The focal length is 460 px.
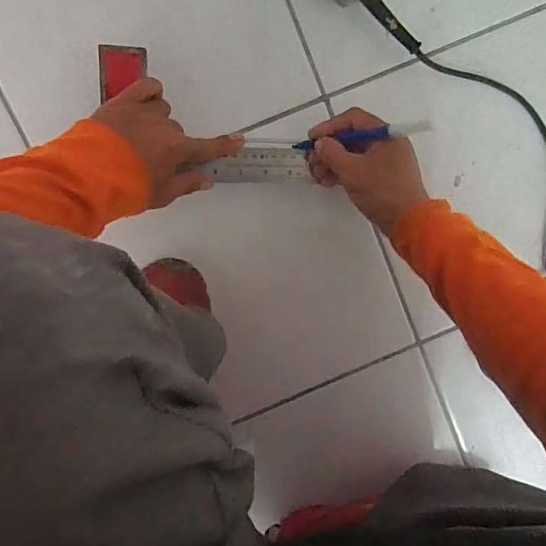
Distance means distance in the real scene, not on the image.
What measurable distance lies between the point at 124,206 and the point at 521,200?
42.0 centimetres

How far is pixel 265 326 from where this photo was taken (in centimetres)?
54.1

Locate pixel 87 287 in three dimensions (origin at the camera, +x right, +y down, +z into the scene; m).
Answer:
(-0.054, 0.004, 0.140)

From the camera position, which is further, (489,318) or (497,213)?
(497,213)

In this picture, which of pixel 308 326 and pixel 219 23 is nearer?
pixel 219 23

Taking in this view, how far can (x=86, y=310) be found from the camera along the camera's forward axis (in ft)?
0.429

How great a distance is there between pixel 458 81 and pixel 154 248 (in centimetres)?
37.1

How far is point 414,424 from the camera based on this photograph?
0.545m

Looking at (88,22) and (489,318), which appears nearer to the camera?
(489,318)

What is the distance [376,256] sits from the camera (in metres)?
0.517

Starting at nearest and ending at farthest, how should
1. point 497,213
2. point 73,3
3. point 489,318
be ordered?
1. point 489,318
2. point 73,3
3. point 497,213

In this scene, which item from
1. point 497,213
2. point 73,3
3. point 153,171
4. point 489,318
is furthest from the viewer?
point 497,213

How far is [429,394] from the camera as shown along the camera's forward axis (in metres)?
0.555

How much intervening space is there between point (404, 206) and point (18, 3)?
1.380 ft

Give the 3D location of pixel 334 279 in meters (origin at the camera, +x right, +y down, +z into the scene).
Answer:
(0.071, 0.006, 0.530)

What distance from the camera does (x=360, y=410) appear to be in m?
0.542

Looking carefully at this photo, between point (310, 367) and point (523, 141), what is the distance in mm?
347

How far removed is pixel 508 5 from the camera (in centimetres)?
45.2

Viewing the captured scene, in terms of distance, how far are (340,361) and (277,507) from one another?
191mm

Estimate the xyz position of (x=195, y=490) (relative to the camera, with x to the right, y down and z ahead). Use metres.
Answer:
(-0.025, 0.071, 0.161)

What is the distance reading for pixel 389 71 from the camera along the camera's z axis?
0.466m

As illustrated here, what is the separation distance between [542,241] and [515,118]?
0.472 ft

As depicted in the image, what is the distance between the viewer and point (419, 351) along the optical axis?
54.5cm
